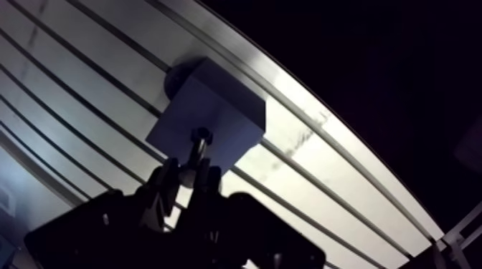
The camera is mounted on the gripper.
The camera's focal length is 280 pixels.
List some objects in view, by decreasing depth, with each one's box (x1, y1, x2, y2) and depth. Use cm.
- dark round object: [164, 58, 204, 100], 26.2 cm
- blue box: [146, 59, 265, 174], 20.6 cm

